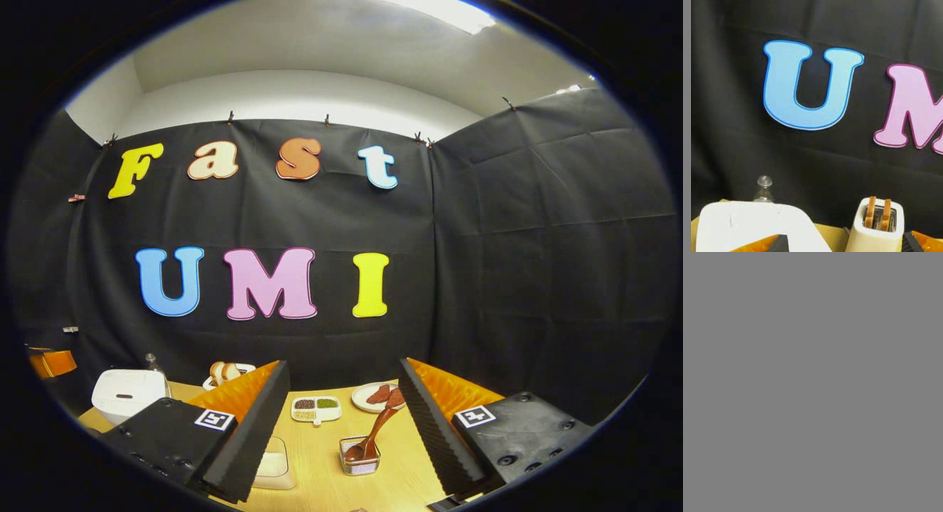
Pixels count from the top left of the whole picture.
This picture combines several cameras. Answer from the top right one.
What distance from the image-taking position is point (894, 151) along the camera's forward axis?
2.632 ft

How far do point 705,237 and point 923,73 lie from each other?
2.588 ft

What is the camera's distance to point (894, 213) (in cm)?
62.9

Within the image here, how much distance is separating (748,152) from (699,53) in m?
0.43

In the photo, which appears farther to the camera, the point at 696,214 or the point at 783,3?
the point at 696,214

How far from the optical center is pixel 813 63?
80.9cm

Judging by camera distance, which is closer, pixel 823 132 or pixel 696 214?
pixel 823 132

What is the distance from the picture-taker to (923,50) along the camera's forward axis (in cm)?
75.9

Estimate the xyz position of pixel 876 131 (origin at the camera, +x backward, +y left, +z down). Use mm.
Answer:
(-806, -187, 21)

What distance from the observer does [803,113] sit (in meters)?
0.82

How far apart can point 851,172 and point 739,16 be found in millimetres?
726

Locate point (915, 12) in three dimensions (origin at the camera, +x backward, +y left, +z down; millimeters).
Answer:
(-744, -323, -432)

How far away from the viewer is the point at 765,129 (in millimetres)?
842

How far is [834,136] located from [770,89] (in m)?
0.27

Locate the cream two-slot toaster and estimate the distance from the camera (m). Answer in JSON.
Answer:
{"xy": [873, 240], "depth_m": 0.526}

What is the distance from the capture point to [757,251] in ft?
0.41

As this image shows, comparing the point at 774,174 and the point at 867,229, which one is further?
the point at 774,174

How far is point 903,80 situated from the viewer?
30.73 inches
